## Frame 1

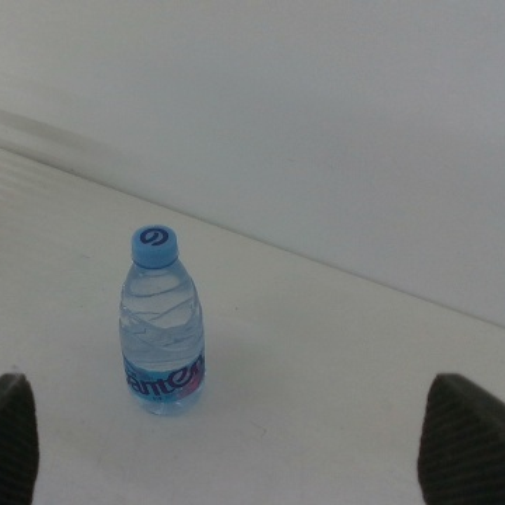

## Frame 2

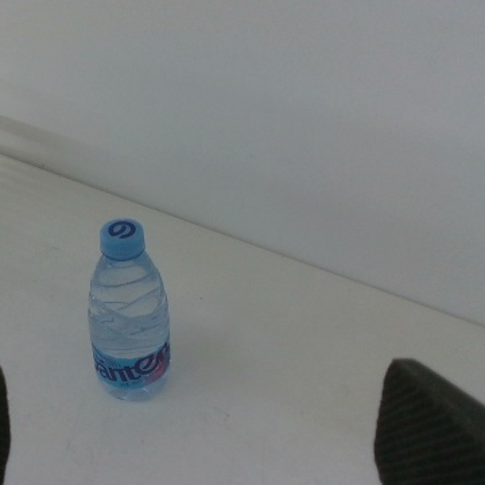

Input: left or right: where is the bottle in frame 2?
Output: left
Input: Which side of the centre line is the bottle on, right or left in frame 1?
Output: left
